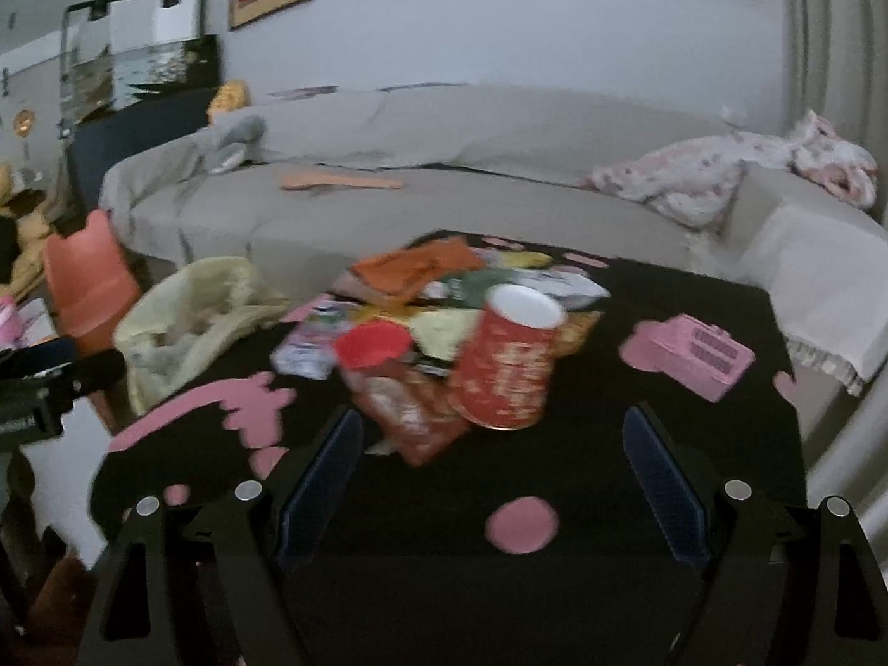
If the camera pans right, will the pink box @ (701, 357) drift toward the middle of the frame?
Yes.
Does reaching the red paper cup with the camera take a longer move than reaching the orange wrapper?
No.
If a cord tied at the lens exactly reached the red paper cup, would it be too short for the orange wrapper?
Yes.
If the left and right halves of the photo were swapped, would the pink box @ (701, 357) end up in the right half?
No.
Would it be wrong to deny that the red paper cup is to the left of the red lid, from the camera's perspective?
No.
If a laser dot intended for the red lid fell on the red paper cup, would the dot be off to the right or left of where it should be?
Right.
